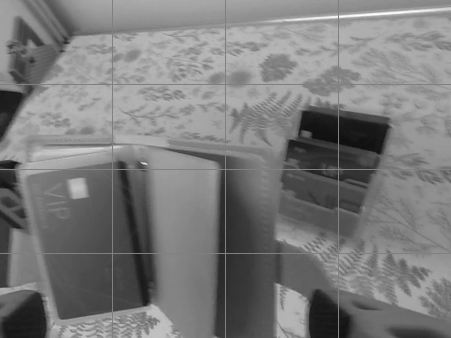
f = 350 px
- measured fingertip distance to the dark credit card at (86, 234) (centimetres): 10
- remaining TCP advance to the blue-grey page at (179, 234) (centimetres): 7
